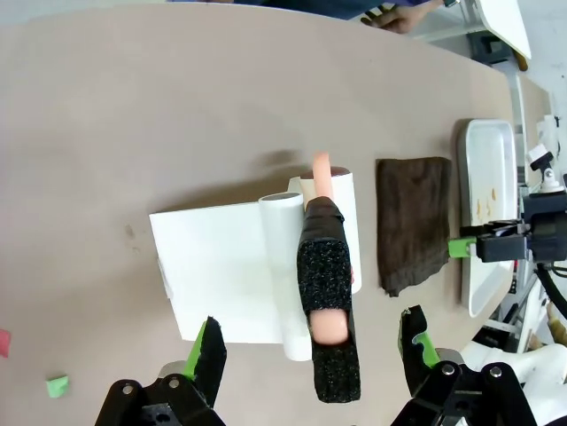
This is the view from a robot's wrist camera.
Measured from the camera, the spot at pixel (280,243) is 18.2 centimetres away.
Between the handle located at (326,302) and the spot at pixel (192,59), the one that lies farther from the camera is the spot at pixel (192,59).
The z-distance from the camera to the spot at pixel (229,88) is 24.0 centimetres.
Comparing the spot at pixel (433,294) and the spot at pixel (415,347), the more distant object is the spot at pixel (433,294).
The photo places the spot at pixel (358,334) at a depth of 35.9 centimetres.
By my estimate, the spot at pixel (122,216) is 20.4 centimetres from the camera.
